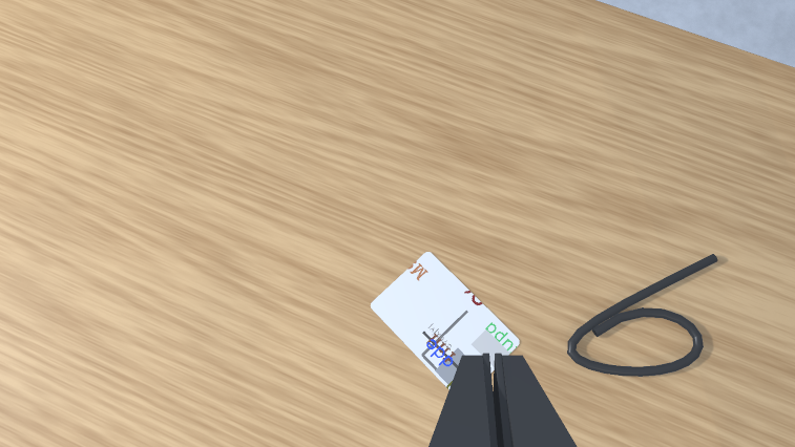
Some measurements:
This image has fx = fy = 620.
Question: Where does the card sit, left or right, with respect to the gripper?
Answer: left

Question: Where does the point at column 566, row 299 sit, left or right, with respect to the gripper?
Answer: right

Question: Where does the point at column 733, row 426 sit, left or right, with respect to the gripper?
Answer: right

Question: Where does the point at column 670, row 144 sit, left or right, with respect to the gripper?
Answer: right

